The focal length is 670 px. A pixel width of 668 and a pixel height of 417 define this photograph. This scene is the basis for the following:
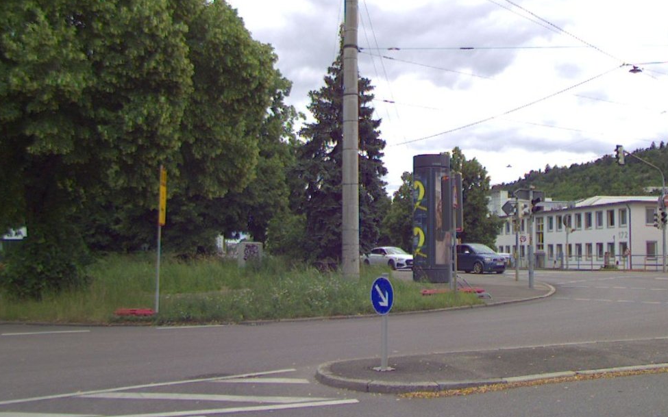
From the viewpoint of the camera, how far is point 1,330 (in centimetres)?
1264

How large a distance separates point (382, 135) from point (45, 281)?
1862 cm

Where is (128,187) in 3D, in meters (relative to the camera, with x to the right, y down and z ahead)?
(-5.33, -0.53, 18.10)

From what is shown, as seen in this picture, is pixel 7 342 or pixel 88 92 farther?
pixel 88 92

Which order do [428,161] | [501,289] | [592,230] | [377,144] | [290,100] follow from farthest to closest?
[592,230]
[290,100]
[377,144]
[428,161]
[501,289]

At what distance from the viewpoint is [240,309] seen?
15891 millimetres

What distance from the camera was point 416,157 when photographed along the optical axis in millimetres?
26101

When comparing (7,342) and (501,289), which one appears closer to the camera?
(7,342)

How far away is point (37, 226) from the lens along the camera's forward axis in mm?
17870

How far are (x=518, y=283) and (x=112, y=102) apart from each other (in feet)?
45.2

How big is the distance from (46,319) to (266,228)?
17689 millimetres

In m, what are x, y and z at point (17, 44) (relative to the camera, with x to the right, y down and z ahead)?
(-6.84, -3.42, 15.28)

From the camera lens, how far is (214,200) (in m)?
37.3

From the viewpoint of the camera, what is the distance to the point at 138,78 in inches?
653

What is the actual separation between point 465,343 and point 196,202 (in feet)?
94.3

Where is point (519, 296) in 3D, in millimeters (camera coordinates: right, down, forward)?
(5220, 2387, 18564)

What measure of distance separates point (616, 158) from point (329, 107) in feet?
47.1

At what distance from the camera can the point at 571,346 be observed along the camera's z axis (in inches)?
338

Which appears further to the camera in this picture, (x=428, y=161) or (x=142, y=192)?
(x=428, y=161)

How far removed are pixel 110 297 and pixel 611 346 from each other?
1273 cm

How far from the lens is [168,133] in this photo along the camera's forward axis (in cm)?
1662

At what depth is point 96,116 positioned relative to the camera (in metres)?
17.0

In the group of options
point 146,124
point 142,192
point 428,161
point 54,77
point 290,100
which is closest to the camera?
point 54,77
